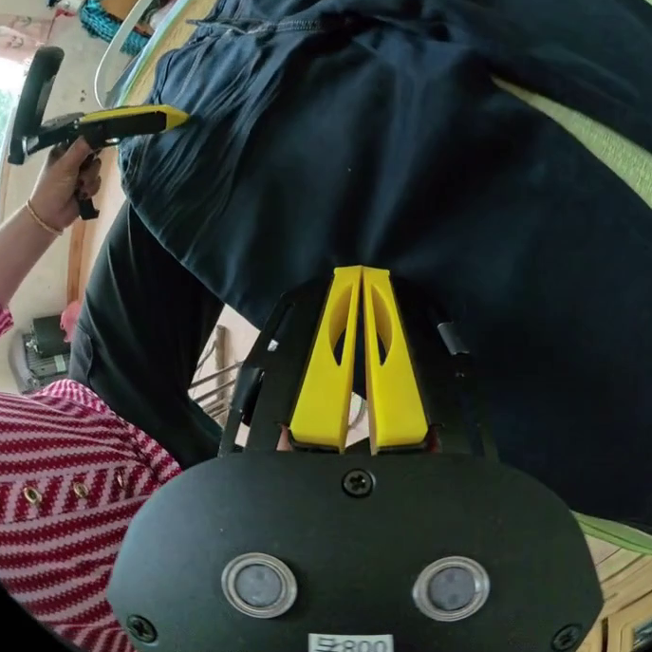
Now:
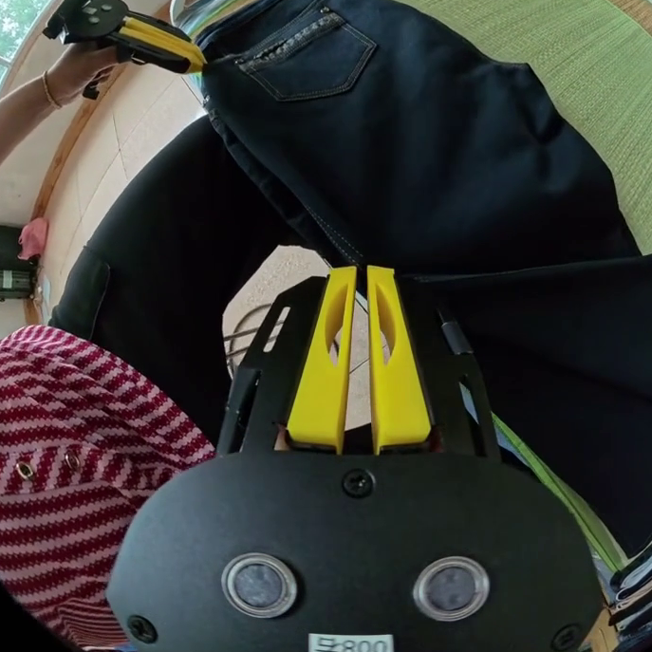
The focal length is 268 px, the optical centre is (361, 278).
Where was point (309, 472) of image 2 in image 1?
on the gripper
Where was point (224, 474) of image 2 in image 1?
on the gripper
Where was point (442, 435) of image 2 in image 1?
on the gripper
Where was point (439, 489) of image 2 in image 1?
on the gripper
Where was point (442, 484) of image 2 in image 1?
on the gripper
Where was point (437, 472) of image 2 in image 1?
on the gripper
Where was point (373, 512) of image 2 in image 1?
on the gripper
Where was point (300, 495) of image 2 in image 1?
on the gripper
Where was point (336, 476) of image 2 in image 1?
on the gripper
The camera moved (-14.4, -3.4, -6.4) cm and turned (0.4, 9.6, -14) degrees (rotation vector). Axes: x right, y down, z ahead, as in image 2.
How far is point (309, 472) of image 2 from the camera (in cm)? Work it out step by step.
In image 1: it moves with the camera, so can't triangulate
Depth ≈ 4.6 cm
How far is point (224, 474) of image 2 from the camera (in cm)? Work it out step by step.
In image 1: it moves with the camera, so can't triangulate
Depth ≈ 4.3 cm
